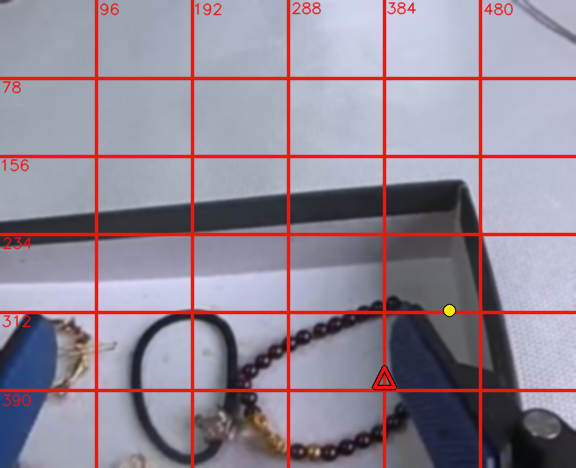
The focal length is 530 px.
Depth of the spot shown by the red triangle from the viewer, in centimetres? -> about 17.6 cm
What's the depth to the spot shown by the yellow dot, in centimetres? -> about 18.7 cm
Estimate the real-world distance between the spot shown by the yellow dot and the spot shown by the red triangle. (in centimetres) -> about 3.5 cm
